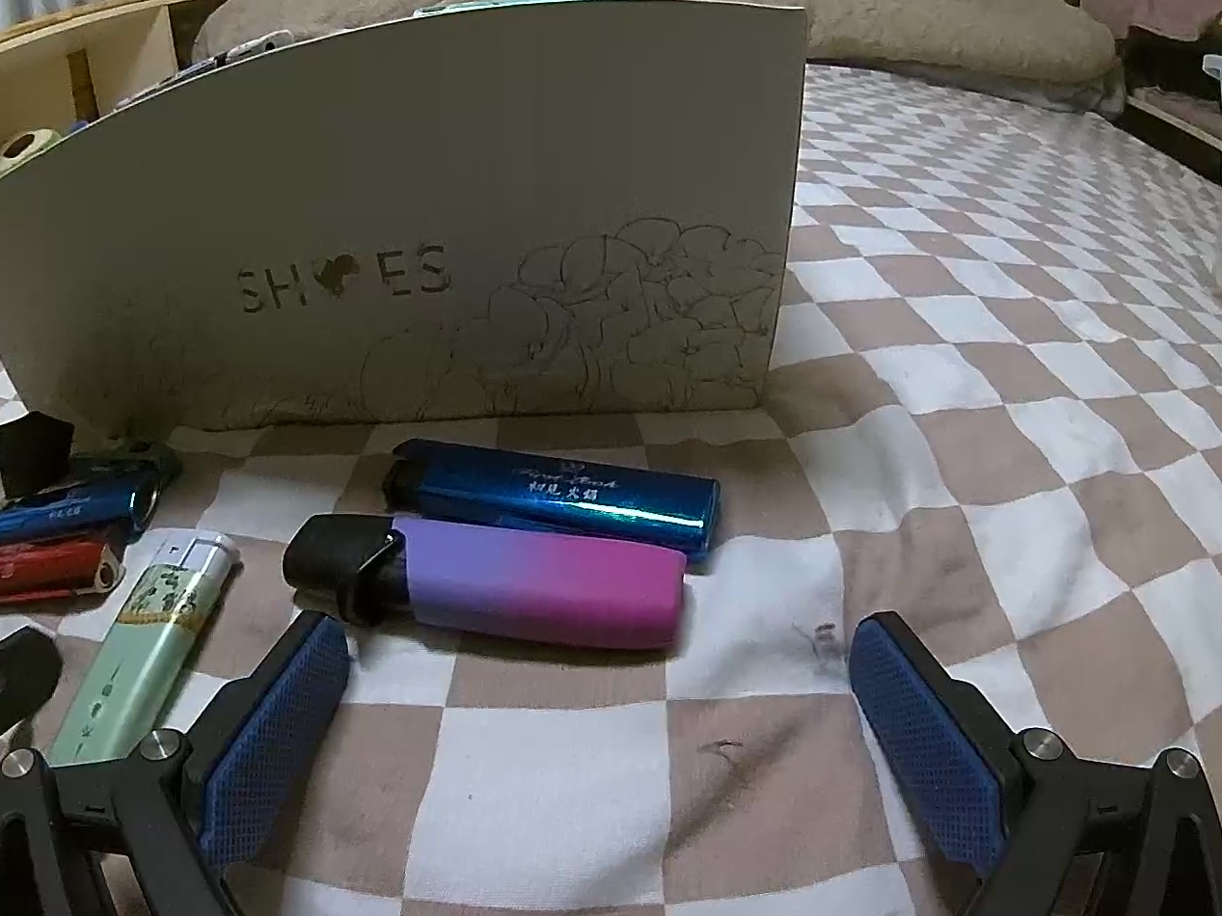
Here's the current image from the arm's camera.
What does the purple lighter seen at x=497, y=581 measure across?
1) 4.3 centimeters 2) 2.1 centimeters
2)
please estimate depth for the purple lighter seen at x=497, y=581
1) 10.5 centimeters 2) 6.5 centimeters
1)
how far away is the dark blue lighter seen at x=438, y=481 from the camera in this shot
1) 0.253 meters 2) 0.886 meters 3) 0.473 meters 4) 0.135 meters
4)
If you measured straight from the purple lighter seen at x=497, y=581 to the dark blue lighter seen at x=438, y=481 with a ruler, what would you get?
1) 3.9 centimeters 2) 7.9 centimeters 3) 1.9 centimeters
1)
